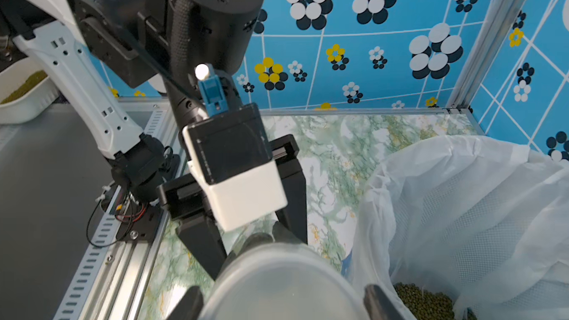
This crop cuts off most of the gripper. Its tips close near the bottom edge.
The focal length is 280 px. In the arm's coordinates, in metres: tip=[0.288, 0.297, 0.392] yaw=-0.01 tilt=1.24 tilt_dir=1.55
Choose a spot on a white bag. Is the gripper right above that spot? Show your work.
White bag: at (487, 223)
Spot straight below the gripper: (276, 302)
Offset right in the picture ≈ 0.260 m
Offset up in the picture ≈ 0.146 m
Picture right, in the arm's axes = (cos(yaw), sin(yaw)) = (cos(-0.01), sin(-0.01)) = (1.000, -0.010)
Picture up, in the arm's axes = (-sin(yaw), cos(yaw)) = (0.010, 1.000)
Move = offset right × picture right + offset up × picture up = 0.260 × (1.000, -0.010) + 0.146 × (0.010, 1.000) = (0.261, 0.143) m
Target = tip + move = (0.288, 0.297) + (0.261, 0.143) = (0.549, 0.440) m
Distance to move = √(0.261² + 0.143²) = 0.298 m
Lined up (within 0.02 m)? 0.298 ≥ 0.02, so no
